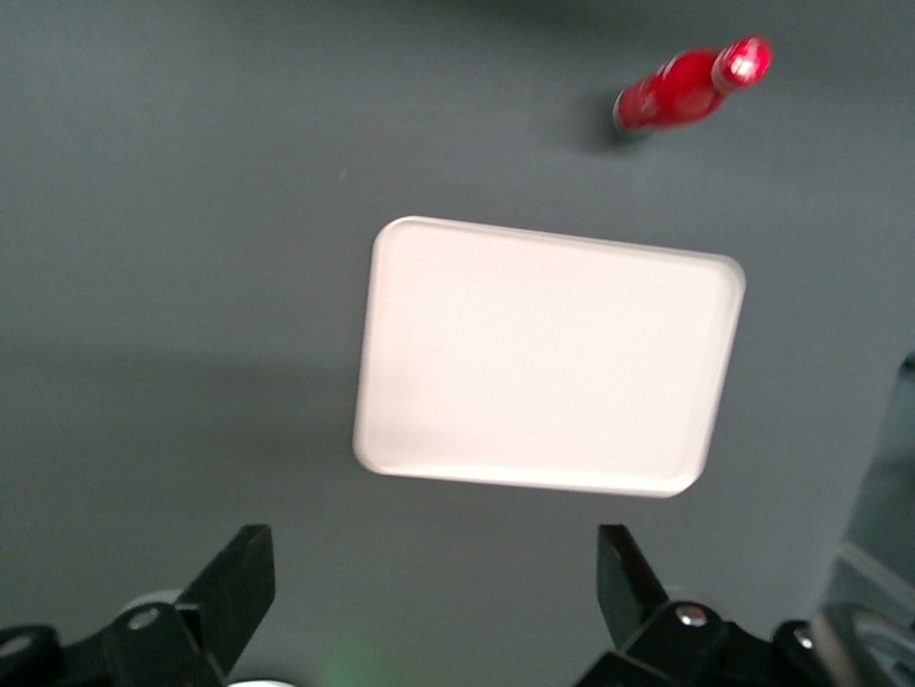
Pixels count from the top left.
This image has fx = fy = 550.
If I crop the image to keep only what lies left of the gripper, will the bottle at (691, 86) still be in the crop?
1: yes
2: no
2: no
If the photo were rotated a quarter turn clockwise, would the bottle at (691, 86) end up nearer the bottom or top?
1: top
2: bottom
2: bottom
